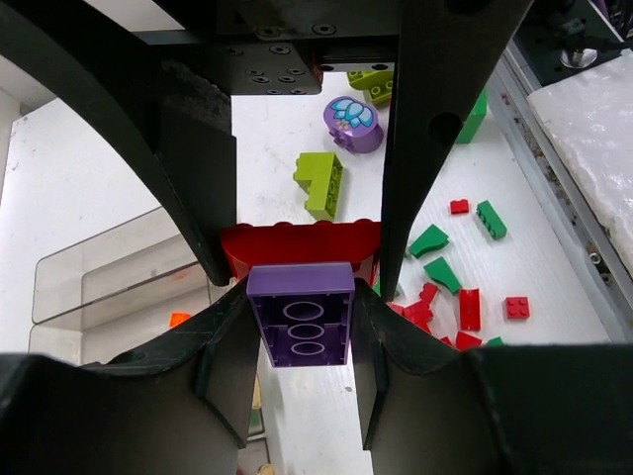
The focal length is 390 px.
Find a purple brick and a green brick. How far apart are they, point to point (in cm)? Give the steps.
Purple brick: pixel (302, 302), depth ≈ 12.2 cm
Green brick: pixel (317, 175), depth ≈ 38.5 cm
Offset across the image ≈ 8.6 cm
Depth offset = 38.5 − 12.2 = 26.3 cm
Total distance = √(offset across the image² + depth offset²) = √(8.6² + 26.3²) = 27.7 cm
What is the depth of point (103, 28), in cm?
8.9
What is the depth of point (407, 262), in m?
0.357
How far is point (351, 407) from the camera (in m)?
0.333
